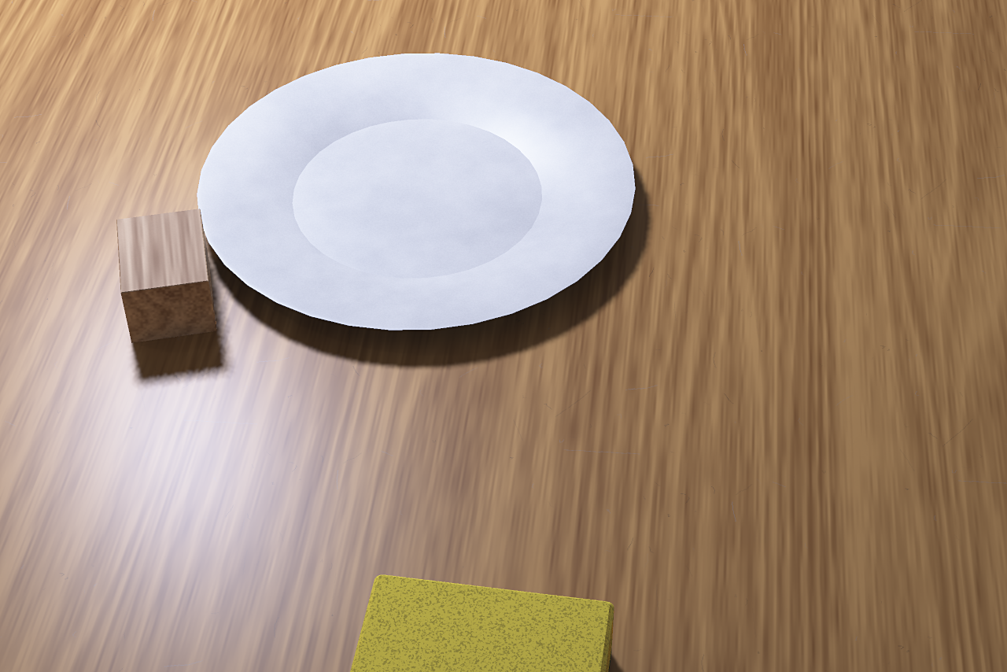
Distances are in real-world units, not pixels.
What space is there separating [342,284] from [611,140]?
0.633ft

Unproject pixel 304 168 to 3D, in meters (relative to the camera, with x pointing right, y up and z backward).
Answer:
(-0.118, 0.099, -1.035)

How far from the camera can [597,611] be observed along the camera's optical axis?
0.761 m

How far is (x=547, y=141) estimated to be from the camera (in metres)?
1.044

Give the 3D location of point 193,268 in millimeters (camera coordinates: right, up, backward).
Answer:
(-163, 35, -923)

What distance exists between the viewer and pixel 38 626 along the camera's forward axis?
80.2 centimetres

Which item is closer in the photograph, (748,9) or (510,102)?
(510,102)

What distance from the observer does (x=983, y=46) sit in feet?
3.698

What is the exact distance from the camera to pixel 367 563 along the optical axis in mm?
827

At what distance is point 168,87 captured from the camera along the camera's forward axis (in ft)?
3.614

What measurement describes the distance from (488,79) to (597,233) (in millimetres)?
160

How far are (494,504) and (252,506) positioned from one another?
11.8 cm

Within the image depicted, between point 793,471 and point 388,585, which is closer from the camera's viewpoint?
point 388,585

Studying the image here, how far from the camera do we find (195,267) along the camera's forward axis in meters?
0.924

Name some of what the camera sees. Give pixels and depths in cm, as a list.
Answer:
- plate (416,191): 101.9 cm

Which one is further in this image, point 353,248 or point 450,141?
point 450,141

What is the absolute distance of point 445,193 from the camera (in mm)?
1018

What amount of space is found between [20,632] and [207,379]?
17.4cm
